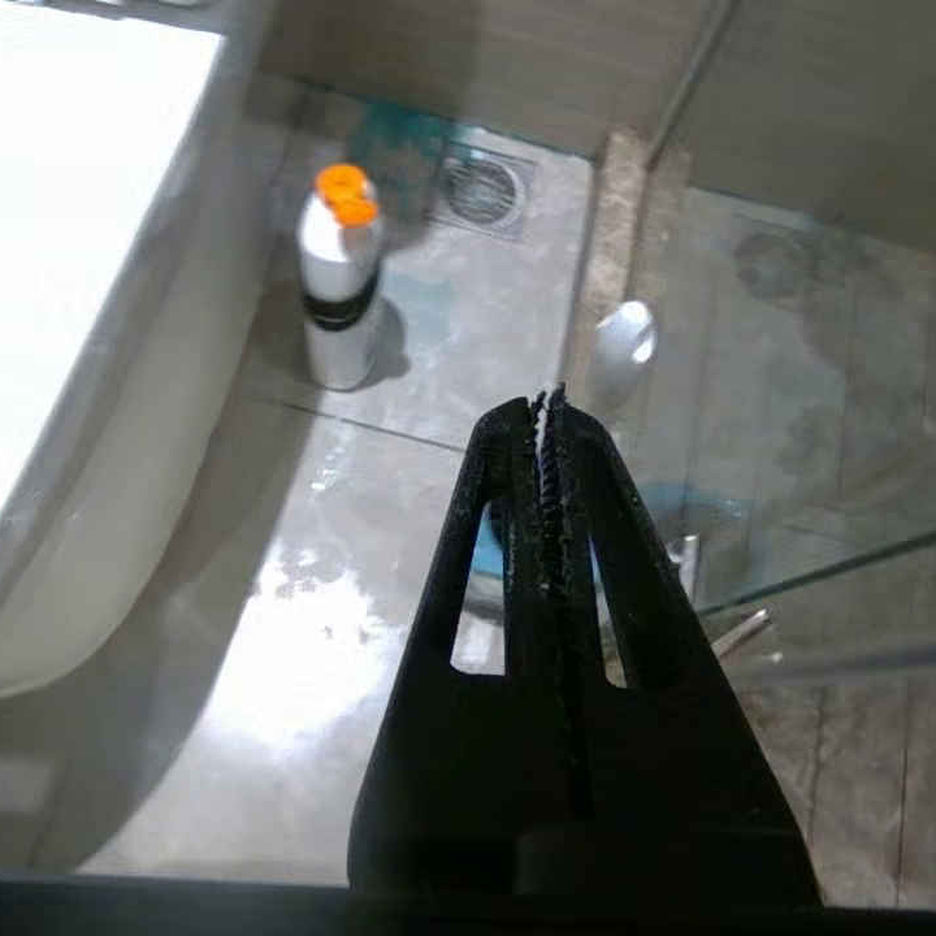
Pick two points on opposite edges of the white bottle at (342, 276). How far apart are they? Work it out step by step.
True size ≈ 5.9 cm
Endpoints: (300, 276), (378, 276)
Size in pixels = 378 − 300 = 78 px
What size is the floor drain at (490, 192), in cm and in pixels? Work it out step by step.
True size ≈ 9.6 cm
Endpoints: (438, 179), (526, 201)
Size in pixels = √((526 − 438)² + (201 − 179)²) = 91 px
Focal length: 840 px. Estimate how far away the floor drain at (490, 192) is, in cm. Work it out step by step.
Distance = focal length × true size / size in pixels = 840 × 9.6 / 91 = 88.6 cm
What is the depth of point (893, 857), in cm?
71.8
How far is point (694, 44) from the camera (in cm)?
73.5
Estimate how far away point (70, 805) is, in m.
0.68
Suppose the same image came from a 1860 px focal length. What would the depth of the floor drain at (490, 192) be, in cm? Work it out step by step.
Distance = focal length × true size / size in pixels = 1860 × 9.6 / 91 = 196.2 cm
